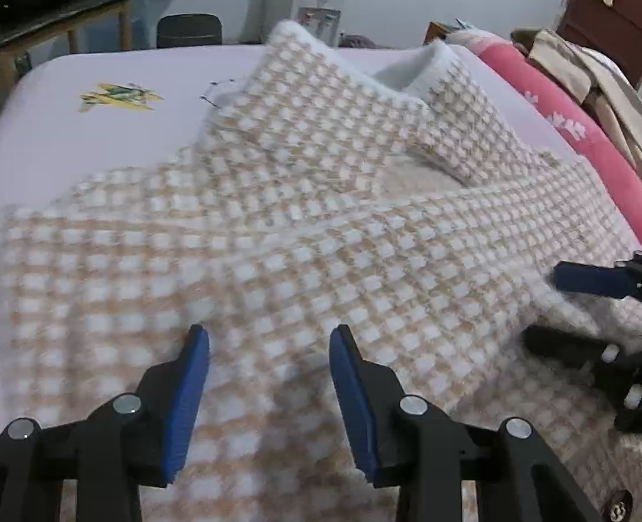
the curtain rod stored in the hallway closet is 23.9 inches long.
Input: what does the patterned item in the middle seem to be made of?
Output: it seems to be made of a soft, textured woven fabric.
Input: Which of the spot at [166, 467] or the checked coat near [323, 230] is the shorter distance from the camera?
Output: The spot at [166, 467]
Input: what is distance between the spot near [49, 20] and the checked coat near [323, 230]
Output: 81.9 centimetres
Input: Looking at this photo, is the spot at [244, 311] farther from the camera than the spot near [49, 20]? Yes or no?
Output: No
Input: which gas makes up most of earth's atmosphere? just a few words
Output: nitrogen gas
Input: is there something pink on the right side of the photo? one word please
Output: yes
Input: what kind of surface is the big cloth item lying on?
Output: it's lying on what looks like a bed with a pale sheet.
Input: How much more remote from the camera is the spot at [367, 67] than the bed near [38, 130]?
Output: 17.1 centimetres
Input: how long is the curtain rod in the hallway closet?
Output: the curtain rod is 23.9 inches long.
